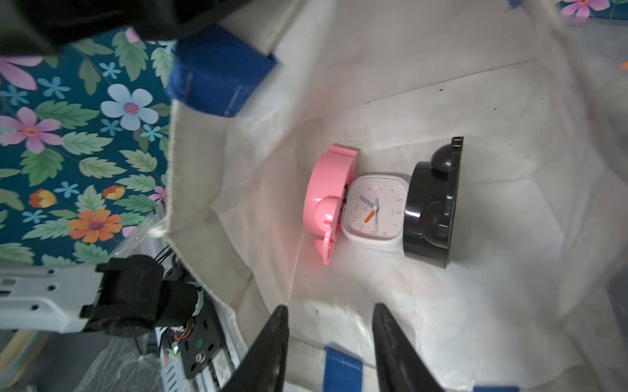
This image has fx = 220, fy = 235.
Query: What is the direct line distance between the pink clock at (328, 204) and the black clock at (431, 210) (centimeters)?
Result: 10.1cm
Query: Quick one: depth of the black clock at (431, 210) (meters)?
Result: Its depth is about 0.193m.
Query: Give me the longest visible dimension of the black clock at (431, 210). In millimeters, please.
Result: Best guess, 102mm.
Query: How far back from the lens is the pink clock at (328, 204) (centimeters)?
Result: About 24.1cm from the camera.
